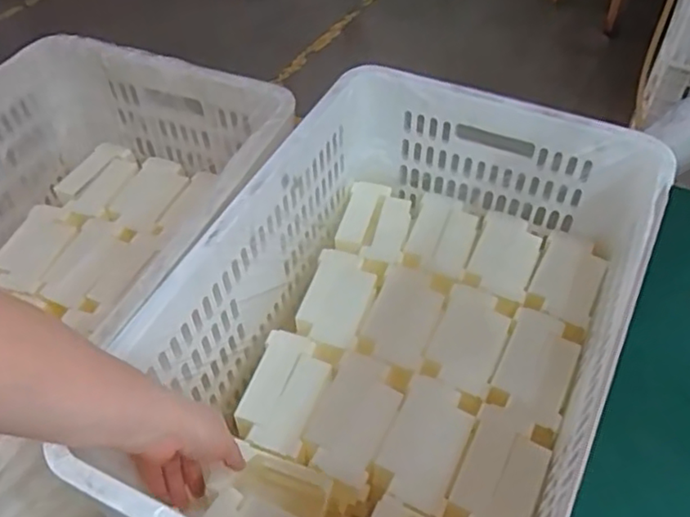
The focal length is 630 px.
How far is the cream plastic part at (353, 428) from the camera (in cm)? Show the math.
Endpoints: (378, 361), (326, 473)
Physical size ≈ 12.2 cm
Apparent size = √((378 − 326)² + (473 − 361)²) = 123 px
Depth = focal length × physical size ÷ apparent size = 630 × 12.2 ÷ 123 = 62.5 cm
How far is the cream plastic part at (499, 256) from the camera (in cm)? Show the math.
Endpoints: (519, 218), (491, 293)
Physical size ≈ 9.5 cm
Apparent size = √((519 − 491)² + (293 − 218)²) = 80 px
Depth = focal length × physical size ÷ apparent size = 630 × 9.5 ÷ 80 = 74.8 cm
